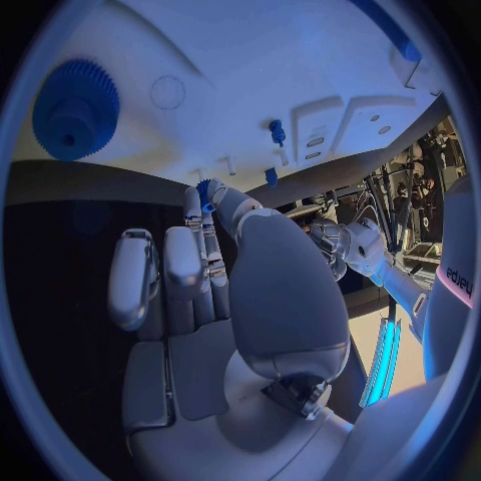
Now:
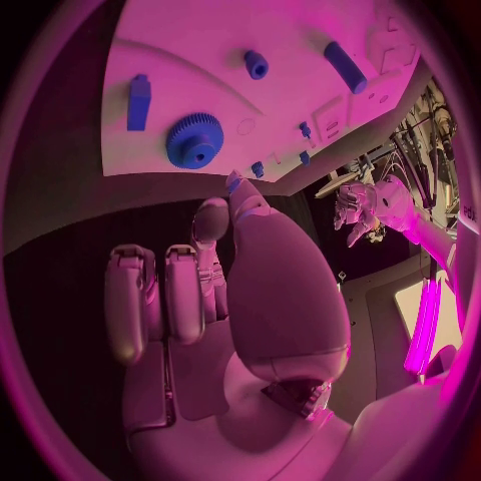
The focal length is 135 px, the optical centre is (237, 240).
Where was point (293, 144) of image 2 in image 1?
[257, 152]
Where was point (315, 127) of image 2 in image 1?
[292, 135]
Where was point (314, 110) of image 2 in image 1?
[296, 105]
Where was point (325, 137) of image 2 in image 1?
[302, 156]
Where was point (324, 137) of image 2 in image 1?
[300, 156]
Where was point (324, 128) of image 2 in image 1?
[304, 142]
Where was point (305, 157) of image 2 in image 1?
[272, 176]
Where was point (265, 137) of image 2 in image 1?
[209, 126]
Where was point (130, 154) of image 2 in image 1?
out of view
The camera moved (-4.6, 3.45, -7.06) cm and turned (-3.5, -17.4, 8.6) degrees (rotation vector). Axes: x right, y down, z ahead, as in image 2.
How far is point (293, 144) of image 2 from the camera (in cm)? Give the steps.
Match in image 1: (257, 152)
Lens distortion: too large to triangulate
Depth by eye ≈ 21.6 cm
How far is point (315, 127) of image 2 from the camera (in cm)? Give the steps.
Match in image 1: (292, 135)
Lens distortion: too large to triangulate
Depth by eye ≈ 17.9 cm
